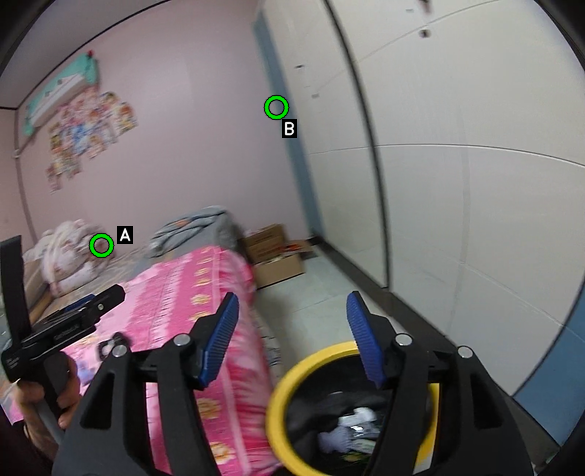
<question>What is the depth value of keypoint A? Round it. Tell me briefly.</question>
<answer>In camera coordinates, keypoint A has a depth of 141 centimetres.</answer>
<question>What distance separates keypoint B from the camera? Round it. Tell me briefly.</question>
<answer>The distance from the camera to keypoint B is 163 centimetres.</answer>
